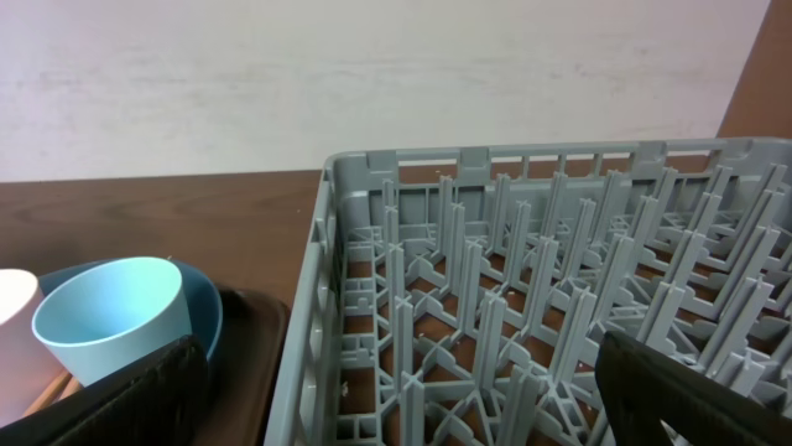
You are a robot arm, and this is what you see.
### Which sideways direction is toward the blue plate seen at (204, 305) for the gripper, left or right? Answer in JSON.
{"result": "left"}

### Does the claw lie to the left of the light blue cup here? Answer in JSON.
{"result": false}

